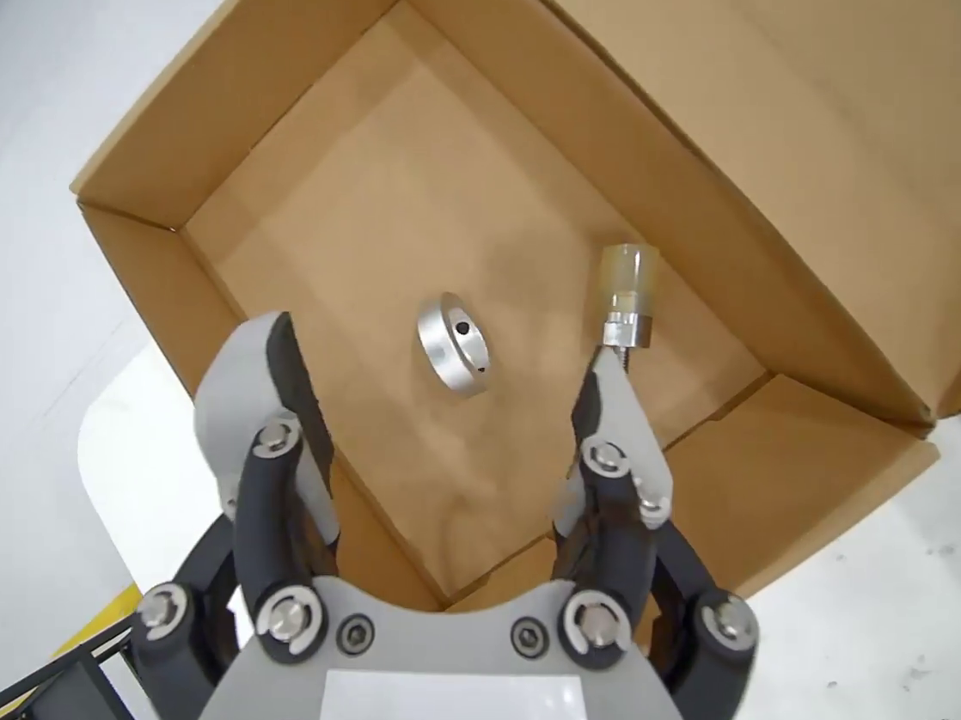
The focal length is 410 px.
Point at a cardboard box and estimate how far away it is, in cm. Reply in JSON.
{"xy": [463, 89], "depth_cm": 22.3}
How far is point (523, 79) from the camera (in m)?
0.191
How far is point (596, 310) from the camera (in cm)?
20.0
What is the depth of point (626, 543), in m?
0.072
